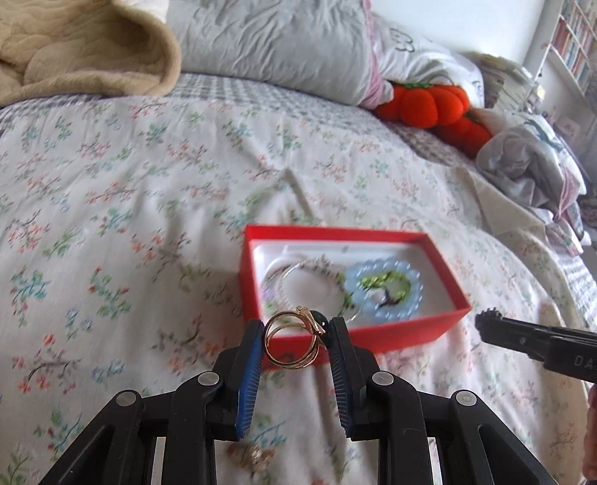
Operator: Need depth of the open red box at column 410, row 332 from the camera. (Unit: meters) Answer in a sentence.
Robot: The distance from the camera to the open red box at column 410, row 332 is 0.188 meters.
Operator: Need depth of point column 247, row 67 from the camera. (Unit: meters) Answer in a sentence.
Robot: The distance from the camera to point column 247, row 67 is 0.568 meters.
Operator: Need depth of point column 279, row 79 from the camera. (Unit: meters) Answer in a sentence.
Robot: The distance from the camera to point column 279, row 79 is 0.617 meters.
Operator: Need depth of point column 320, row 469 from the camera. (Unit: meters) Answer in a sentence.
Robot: The distance from the camera to point column 320, row 469 is 0.139 meters.
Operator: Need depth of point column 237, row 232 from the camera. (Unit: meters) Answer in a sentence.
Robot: The distance from the camera to point column 237, row 232 is 0.261 meters.
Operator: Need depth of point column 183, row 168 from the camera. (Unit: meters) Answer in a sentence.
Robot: The distance from the camera to point column 183, row 168 is 0.335 meters.
